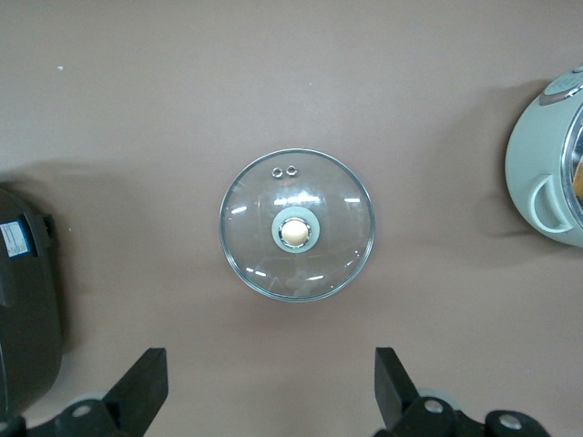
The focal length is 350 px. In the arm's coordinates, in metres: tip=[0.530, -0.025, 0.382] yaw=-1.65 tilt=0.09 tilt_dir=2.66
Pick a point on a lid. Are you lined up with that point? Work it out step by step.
Lid: pixel (298, 218)
Where the gripper would land: (295, 227)
Gap right in the image ≈ 0.004 m
Gap up in the image ≈ 0.010 m
Image right, in the arm's axes = (cos(yaw), sin(yaw)) = (cos(-1.65), sin(-1.65)) = (-0.079, -0.997)
Image up, in the arm's axes = (-sin(yaw), cos(yaw)) = (0.997, -0.079)
Move = gap right · image right + gap up · image up = 0.004 · (-0.079, -0.997) + 0.010 · (0.997, -0.079) = (0.010, -0.005) m
Goal = tip + move = (0.530, -0.025) + (0.010, -0.005) = (0.540, -0.030) m
Distance to move = √(0.010² + (-0.005)²) = 0.011 m
Lined up (within 0.02 m)? 0.011 < 0.02, so yes
